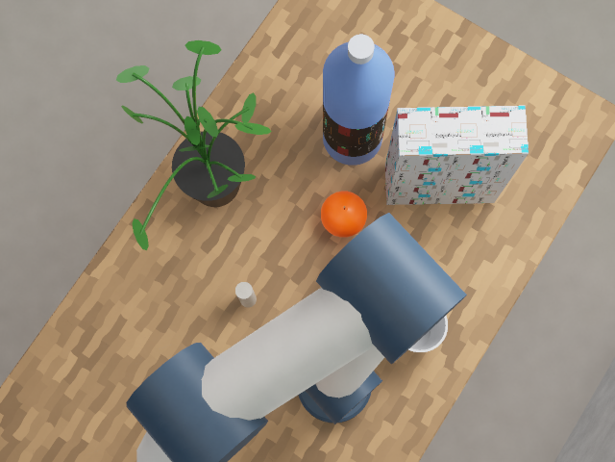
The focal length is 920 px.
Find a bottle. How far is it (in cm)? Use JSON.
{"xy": [356, 100], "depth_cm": 110.9}
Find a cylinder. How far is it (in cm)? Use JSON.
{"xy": [245, 295], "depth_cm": 122.4}
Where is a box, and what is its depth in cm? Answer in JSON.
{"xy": [454, 154], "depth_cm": 110.5}
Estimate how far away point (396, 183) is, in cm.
122.1
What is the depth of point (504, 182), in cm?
122.3
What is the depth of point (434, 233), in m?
1.32
